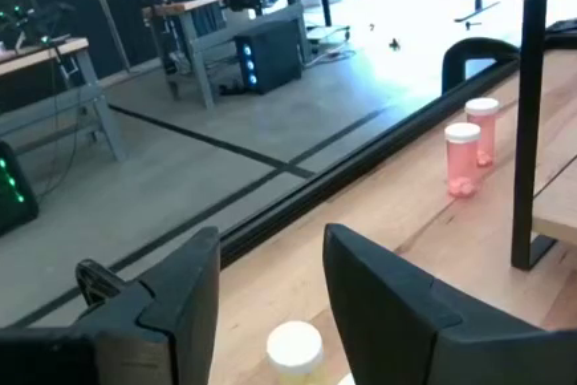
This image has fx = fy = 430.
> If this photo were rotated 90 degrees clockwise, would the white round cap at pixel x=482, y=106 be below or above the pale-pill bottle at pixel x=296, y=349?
below
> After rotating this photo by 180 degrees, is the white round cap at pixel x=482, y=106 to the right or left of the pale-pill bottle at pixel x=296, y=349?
left
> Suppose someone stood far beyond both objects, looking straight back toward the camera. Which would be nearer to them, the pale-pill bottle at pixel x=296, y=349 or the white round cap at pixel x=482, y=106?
the white round cap
